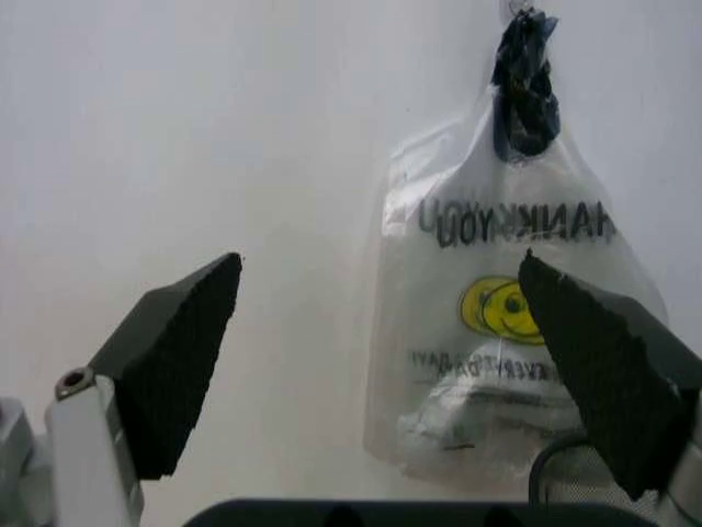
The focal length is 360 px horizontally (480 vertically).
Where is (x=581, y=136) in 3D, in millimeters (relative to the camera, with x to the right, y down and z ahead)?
(301, -123, 453)

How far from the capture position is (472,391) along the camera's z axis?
445mm

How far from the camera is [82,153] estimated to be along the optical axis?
0.412 m

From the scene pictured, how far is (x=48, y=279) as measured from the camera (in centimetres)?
43.7

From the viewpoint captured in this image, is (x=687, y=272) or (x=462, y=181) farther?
(x=687, y=272)

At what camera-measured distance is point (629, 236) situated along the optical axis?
484mm

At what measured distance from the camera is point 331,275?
462 millimetres

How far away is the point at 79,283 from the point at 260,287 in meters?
0.225

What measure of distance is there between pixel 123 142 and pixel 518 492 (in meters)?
0.593

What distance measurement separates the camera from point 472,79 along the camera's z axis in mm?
429

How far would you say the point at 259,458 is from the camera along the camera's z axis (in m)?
0.505

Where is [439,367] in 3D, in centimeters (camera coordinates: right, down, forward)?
(11.6, 9.9, 45.2)

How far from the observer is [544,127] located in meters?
0.399

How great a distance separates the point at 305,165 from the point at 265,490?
13.89 inches

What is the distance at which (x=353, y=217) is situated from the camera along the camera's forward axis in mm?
450

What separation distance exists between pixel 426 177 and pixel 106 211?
1.266 feet

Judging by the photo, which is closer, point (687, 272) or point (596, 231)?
point (596, 231)

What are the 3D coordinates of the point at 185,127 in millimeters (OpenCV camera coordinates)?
(-192, -120, 416)

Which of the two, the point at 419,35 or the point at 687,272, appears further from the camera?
the point at 687,272

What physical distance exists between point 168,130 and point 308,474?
394mm

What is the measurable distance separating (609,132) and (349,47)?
1.132 feet
